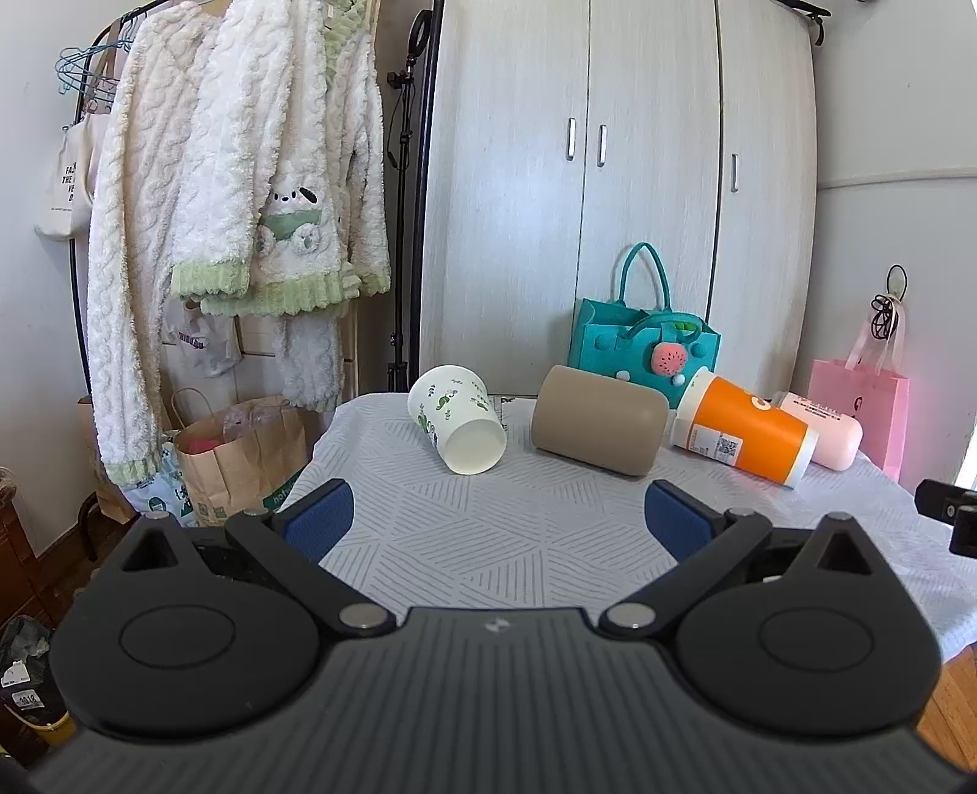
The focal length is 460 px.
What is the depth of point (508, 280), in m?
0.98
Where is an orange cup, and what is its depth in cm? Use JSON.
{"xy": [720, 422], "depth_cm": 37.0}
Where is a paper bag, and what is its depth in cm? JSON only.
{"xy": [252, 469], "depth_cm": 84.5}
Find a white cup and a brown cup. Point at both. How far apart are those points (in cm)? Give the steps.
White cup: pixel (449, 404), depth: about 35.6 cm
Brown cup: pixel (609, 422), depth: about 35.2 cm
Gap in the image plane: about 12.7 cm
Depth gap = 35.6 - 35.2 = 0.4 cm
Total distance = sqrt(gap in the image plane^2 + depth gap^2) = sqrt(12.7^2 + 0.4^2) = 12.7 cm
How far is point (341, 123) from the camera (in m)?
0.70
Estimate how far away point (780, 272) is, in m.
1.02
